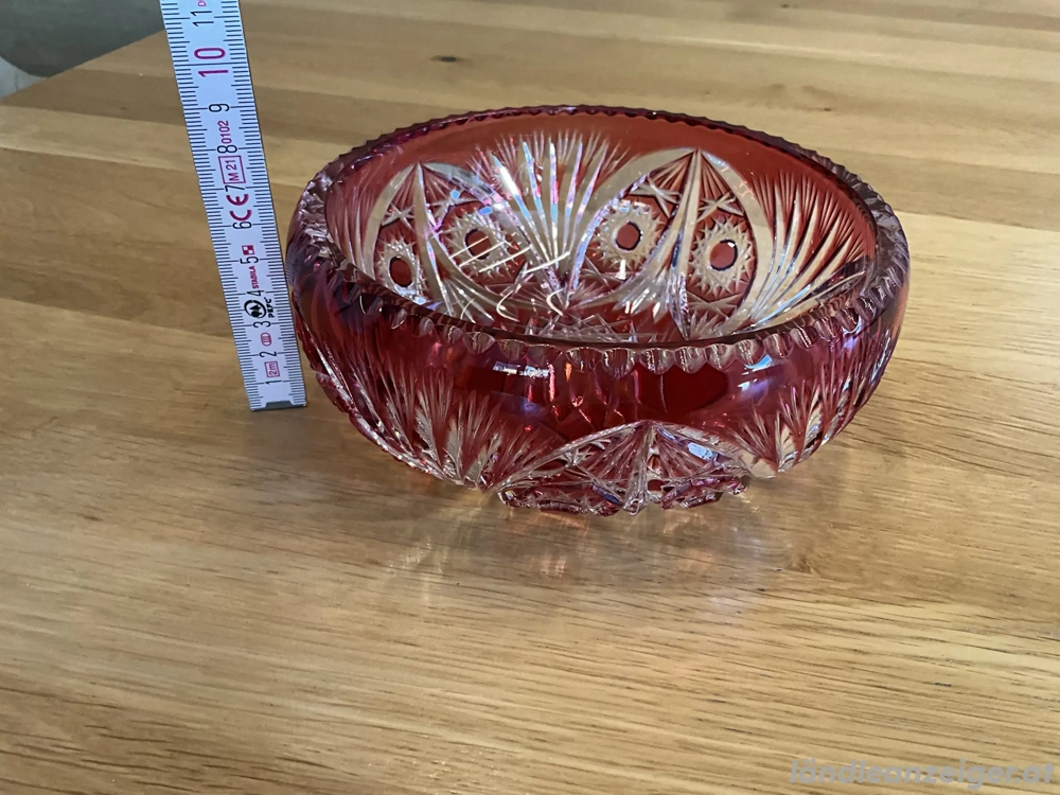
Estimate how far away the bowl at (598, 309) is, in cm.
24.9
